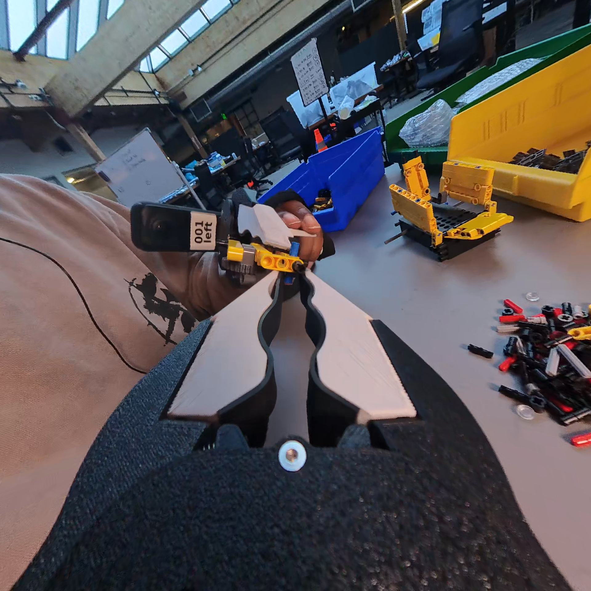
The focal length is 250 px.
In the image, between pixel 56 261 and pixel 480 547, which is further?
pixel 56 261

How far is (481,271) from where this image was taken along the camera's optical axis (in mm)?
256

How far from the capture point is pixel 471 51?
249.8cm

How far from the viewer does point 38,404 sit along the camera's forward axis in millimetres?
171

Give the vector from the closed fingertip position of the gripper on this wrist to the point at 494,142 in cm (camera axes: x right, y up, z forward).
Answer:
(29.3, 21.1, 21.3)

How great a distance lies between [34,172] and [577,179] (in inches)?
261.62

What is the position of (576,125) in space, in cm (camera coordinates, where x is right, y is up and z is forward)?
(40.1, 24.3, 35.5)

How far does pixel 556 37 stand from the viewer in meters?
0.44

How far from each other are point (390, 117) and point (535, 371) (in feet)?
18.82

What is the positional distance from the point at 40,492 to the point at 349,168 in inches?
21.36

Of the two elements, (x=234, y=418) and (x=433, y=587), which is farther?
(x=234, y=418)

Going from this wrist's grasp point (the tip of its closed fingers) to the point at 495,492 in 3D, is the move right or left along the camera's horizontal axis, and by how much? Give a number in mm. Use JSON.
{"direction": "right", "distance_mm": 40}

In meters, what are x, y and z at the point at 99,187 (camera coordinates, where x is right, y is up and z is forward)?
(-3.807, 2.094, 4.825)

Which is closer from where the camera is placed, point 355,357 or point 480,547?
point 480,547

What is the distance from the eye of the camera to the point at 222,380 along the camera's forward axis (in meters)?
0.07

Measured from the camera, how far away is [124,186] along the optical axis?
2.87 m

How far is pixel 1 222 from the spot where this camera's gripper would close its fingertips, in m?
0.27

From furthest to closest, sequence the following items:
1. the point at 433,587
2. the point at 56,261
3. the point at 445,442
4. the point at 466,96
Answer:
the point at 466,96
the point at 56,261
the point at 445,442
the point at 433,587

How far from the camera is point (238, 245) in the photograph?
0.493 feet

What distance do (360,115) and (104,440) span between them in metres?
2.76

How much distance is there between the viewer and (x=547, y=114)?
349 millimetres

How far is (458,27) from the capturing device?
2603 mm

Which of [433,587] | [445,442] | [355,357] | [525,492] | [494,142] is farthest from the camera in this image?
[494,142]

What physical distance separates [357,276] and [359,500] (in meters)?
0.32

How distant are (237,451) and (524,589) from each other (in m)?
0.05

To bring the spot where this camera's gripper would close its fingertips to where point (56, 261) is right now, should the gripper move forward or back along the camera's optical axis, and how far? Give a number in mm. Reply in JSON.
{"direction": "forward", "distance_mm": 79}

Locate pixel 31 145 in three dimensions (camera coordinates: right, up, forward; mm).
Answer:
(-4690, 2669, 4411)
